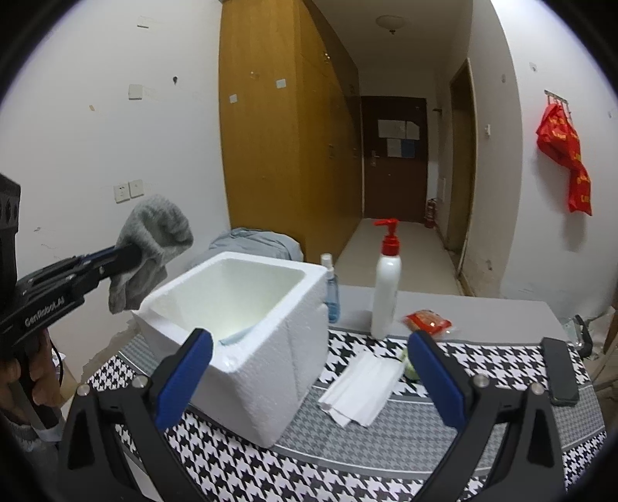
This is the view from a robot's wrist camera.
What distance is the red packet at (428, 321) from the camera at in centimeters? 37 centimetres
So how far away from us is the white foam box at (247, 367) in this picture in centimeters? 15 centimetres
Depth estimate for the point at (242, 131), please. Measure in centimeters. 133 centimetres
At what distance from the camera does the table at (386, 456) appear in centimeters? 19 centimetres
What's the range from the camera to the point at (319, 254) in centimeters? 184 centimetres
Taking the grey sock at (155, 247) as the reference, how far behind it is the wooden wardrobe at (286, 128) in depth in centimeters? 108 centimetres
